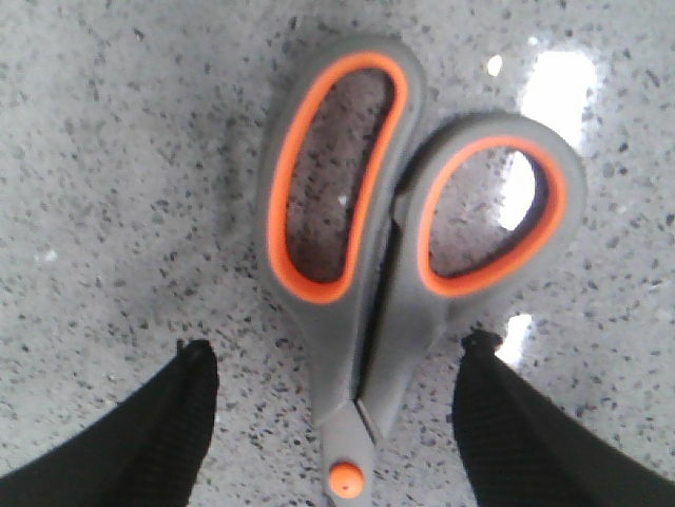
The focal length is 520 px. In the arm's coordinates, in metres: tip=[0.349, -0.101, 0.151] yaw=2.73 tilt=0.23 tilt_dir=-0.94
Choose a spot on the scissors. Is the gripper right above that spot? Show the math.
Scissors: pixel (387, 305)
Where the gripper would land: (353, 332)
Gap right in the picture ≈ 0.008 m
Gap up in the picture ≈ 0.008 m
Picture right, in the arm's axes = (cos(yaw), sin(yaw)) = (cos(2.73), sin(2.73)) = (-0.916, 0.400)
Picture up, in the arm's axes = (-sin(yaw), cos(yaw)) = (-0.400, -0.916)
Move = gap right × picture right + gap up × picture up = 0.008 × (-0.916, 0.400) + 0.008 × (-0.400, -0.916) = (-0.011, -0.004) m
New position = tip + move = (0.349, -0.101) + (-0.011, -0.004) = (0.338, -0.105) m
Length of the move = √((-0.011)² + (-0.004)²) = 0.012 m
Lined up (within 0.02 m)? 0.012 < 0.02, so yes
